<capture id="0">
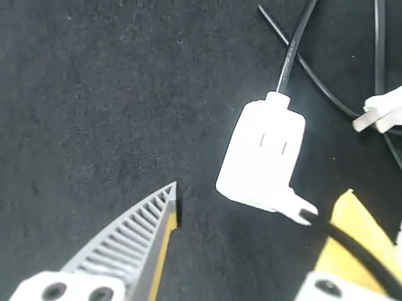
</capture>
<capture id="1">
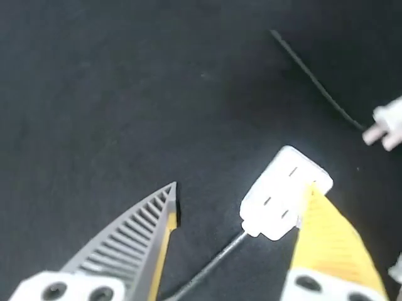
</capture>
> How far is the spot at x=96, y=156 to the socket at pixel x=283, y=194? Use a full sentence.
From the spot at x=96, y=156 to the socket at pixel x=283, y=194 it is 122 mm.
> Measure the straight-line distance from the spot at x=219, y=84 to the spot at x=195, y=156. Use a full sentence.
A straight line from the spot at x=219, y=84 to the spot at x=195, y=156 would be 47 mm long.
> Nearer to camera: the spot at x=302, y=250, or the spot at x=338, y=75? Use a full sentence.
Weighing the spot at x=302, y=250 against the spot at x=338, y=75 for camera distance, the nearer is the spot at x=302, y=250.
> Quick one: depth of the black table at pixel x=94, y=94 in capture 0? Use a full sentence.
The distance from the camera to the black table at pixel x=94, y=94 in capture 0 is 174 mm.
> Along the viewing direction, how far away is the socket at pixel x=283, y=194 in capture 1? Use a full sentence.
The estimated depth of the socket at pixel x=283, y=194 in capture 1 from the camera is 154 mm.
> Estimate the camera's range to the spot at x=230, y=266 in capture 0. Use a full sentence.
The spot at x=230, y=266 in capture 0 appears at a camera distance of 153 mm.
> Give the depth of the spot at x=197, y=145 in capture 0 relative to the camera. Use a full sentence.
Looking through the camera, the spot at x=197, y=145 in capture 0 is about 162 mm away.
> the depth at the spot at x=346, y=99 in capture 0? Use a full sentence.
The estimated depth of the spot at x=346, y=99 in capture 0 from the camera is 151 mm.
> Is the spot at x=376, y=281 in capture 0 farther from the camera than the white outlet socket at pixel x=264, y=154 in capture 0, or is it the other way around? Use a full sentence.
From the camera's viewpoint, the farther of the spot at x=376, y=281 in capture 0 and the white outlet socket at pixel x=264, y=154 in capture 0 is the white outlet socket at pixel x=264, y=154 in capture 0.
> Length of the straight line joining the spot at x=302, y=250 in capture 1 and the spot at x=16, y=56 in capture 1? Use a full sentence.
The actual distance between the spot at x=302, y=250 in capture 1 and the spot at x=16, y=56 in capture 1 is close to 206 mm.
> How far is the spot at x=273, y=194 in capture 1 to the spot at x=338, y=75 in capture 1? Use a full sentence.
The direct distance between the spot at x=273, y=194 in capture 1 and the spot at x=338, y=75 in capture 1 works out to 77 mm.
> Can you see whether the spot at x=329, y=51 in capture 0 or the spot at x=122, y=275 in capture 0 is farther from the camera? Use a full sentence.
Of the two, the spot at x=329, y=51 in capture 0 and the spot at x=122, y=275 in capture 0, the farther is the spot at x=329, y=51 in capture 0.
